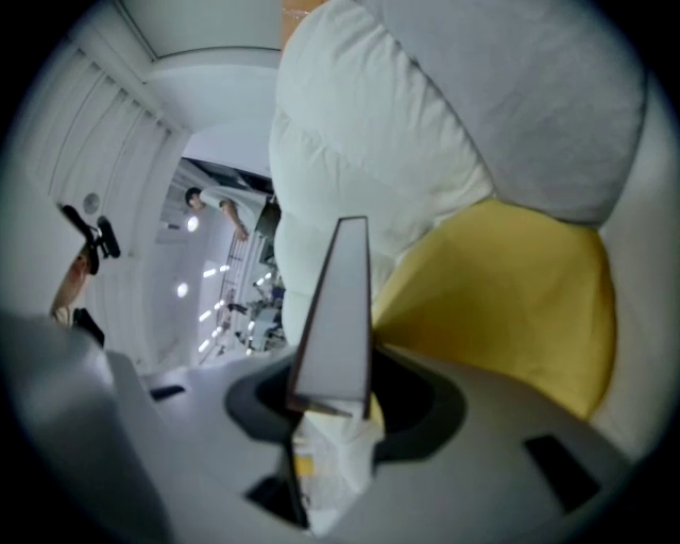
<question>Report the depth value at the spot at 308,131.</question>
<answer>about 20.2 centimeters</answer>
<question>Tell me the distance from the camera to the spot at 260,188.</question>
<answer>about 477.3 centimeters</answer>
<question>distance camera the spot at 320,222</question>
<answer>about 32.1 centimeters</answer>
